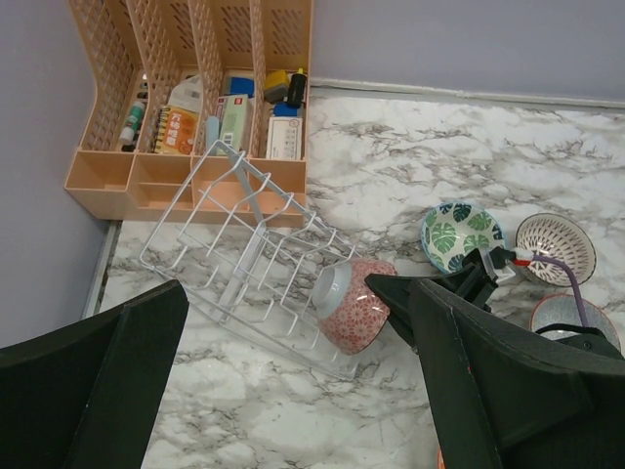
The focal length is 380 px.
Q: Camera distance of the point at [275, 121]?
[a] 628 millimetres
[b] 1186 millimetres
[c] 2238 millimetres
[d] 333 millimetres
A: a
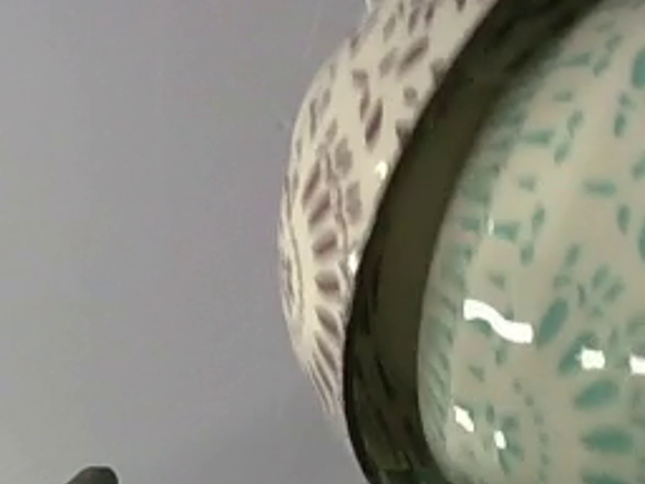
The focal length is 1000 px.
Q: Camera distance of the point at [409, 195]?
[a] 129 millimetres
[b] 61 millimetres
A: a
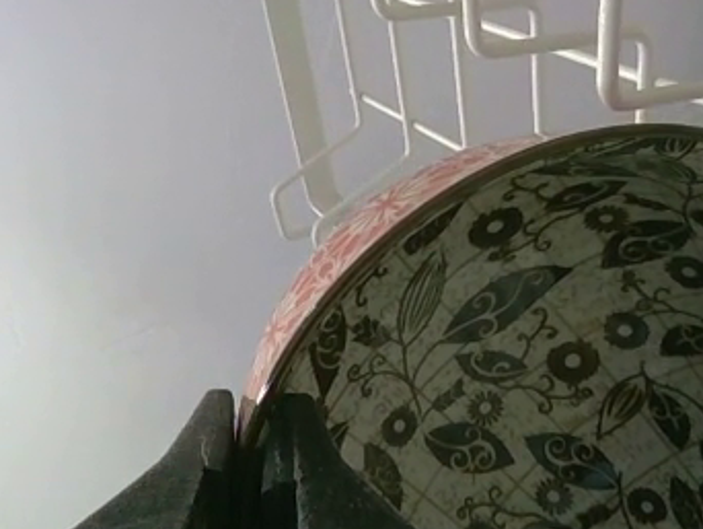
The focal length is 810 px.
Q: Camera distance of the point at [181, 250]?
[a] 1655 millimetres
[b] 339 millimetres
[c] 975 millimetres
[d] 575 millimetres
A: d
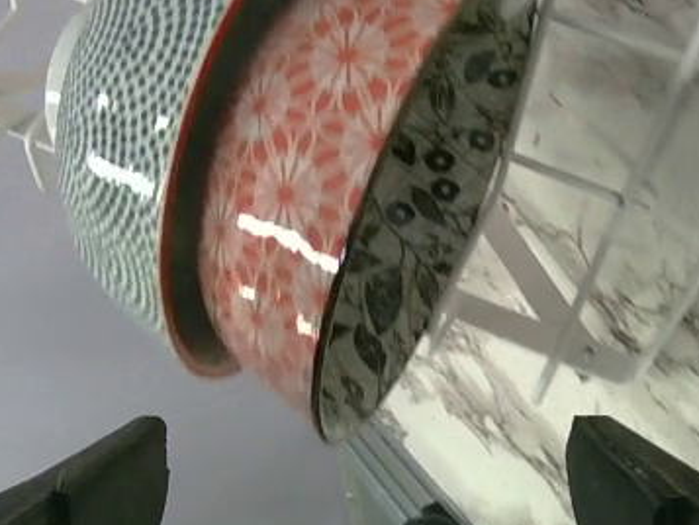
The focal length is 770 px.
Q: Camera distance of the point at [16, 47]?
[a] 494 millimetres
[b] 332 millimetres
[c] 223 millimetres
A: a
